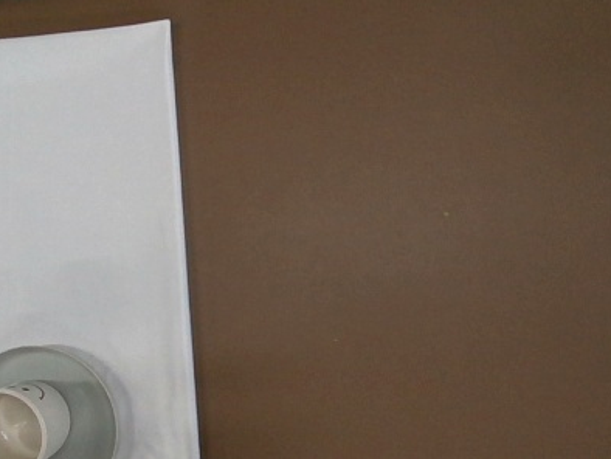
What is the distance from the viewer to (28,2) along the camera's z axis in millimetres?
672

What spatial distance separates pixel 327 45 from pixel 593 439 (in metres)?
0.511

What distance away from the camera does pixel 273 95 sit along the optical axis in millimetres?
673

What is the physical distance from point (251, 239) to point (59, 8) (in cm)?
33.9

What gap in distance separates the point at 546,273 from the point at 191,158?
1.320 feet

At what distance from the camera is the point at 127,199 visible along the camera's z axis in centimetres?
65.2

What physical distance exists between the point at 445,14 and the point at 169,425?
538 millimetres

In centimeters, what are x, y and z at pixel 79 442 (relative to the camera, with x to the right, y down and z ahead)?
(-24.7, 23.4, 61.9)

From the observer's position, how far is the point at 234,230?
65.6 centimetres

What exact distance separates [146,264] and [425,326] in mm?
310

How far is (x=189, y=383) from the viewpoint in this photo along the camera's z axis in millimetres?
635

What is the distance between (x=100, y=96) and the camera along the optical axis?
66.2 cm

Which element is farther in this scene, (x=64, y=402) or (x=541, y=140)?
(x=541, y=140)

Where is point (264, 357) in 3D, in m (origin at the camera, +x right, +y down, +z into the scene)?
(-0.045, 0.140, 0.644)

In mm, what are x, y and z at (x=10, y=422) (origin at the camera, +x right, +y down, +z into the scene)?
(-327, 213, 618)

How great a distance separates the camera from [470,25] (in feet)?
2.259

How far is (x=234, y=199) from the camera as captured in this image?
2.163 ft

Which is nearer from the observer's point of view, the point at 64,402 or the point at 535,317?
the point at 64,402

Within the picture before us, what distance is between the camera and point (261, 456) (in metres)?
0.633

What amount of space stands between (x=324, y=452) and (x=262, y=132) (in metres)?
0.354
